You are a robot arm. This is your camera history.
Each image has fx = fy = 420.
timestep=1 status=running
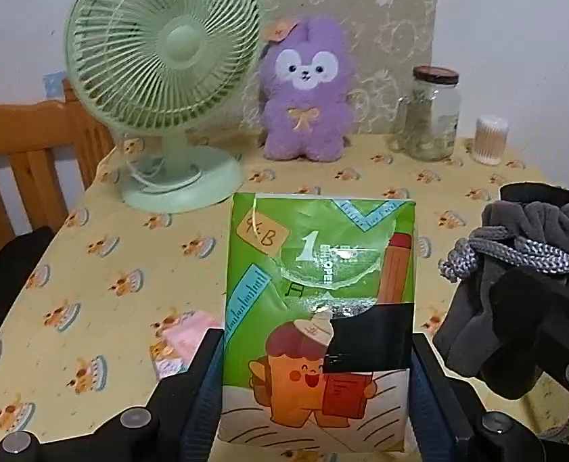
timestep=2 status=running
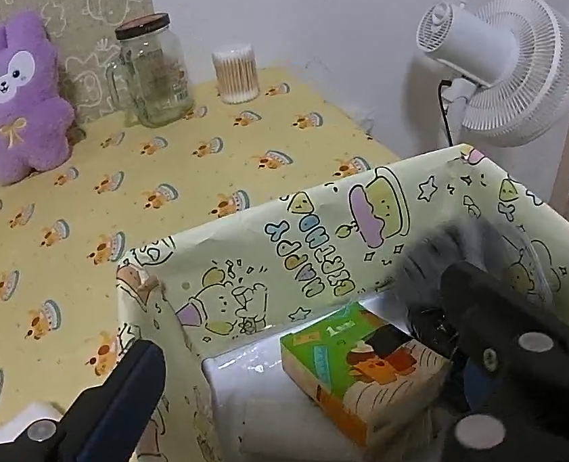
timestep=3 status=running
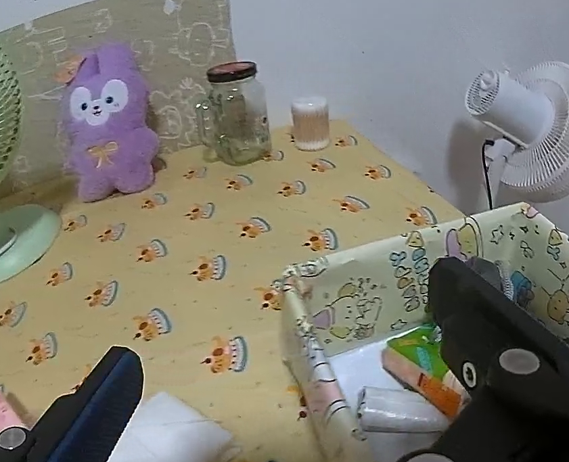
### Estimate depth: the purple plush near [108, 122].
About 52.5 cm.

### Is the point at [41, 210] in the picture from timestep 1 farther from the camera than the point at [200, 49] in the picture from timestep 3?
Yes.

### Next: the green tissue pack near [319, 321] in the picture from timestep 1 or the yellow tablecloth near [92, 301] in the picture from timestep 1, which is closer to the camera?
The green tissue pack.

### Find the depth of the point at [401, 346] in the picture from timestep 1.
About 10.3 cm.

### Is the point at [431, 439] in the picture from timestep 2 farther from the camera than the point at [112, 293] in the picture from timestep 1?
No.

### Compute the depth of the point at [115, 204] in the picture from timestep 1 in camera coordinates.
About 52.0 cm.

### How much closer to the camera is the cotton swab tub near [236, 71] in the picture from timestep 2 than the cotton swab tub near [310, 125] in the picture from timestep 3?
8.9 cm.

